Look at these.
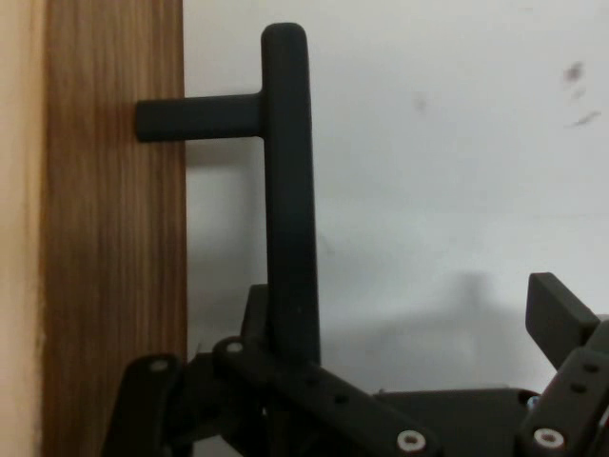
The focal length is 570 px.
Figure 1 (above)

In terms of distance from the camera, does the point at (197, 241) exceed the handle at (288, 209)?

Yes

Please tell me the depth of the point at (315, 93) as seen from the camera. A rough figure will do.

24 cm

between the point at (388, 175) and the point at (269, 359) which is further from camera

The point at (388, 175)

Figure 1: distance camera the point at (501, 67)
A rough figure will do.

24 cm

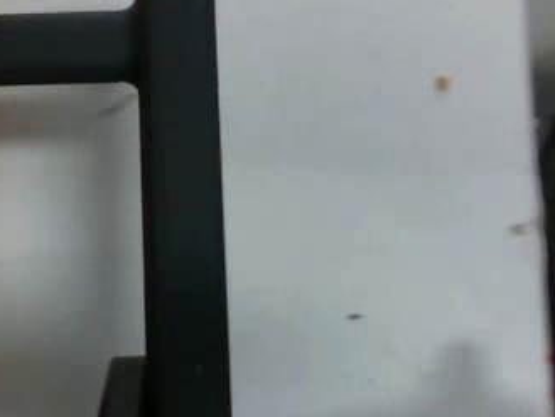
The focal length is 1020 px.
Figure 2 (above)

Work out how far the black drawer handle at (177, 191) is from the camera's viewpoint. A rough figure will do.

16 cm

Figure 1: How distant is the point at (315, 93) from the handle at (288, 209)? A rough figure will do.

10 cm

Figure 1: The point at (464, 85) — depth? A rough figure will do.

24 cm

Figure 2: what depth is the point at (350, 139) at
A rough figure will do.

25 cm

